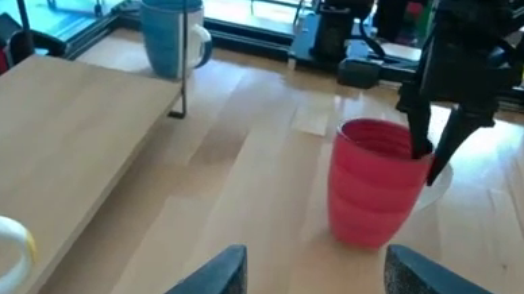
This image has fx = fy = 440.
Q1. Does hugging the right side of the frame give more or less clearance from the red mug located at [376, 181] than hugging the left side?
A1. Less

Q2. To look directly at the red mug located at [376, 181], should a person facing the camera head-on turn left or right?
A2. Left

